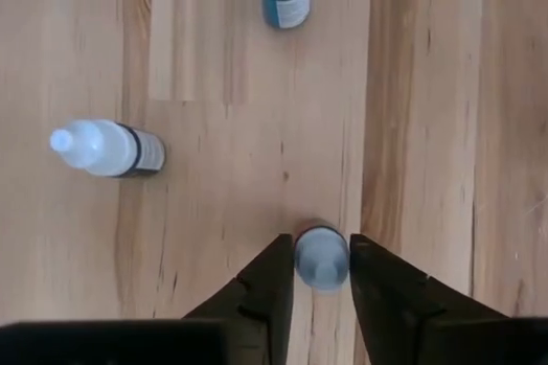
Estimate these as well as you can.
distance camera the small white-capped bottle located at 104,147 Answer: 10.0 centimeters
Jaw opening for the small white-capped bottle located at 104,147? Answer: 1.8 centimeters
